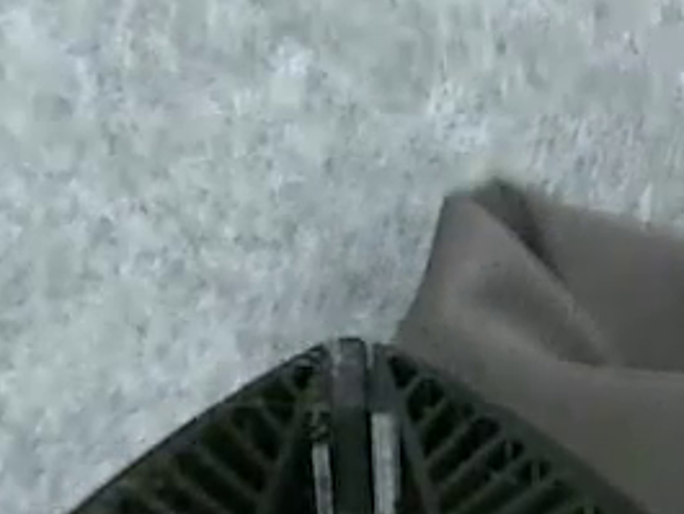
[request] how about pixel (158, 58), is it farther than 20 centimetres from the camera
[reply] no
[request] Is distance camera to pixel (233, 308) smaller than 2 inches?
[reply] no
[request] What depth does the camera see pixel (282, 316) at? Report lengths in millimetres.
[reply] approx. 138 millimetres
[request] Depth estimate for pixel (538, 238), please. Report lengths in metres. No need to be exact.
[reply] approx. 0.14 metres
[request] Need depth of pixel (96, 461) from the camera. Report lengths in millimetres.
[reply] approx. 134 millimetres
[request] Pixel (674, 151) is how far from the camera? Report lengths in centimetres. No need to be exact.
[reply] approx. 15 centimetres
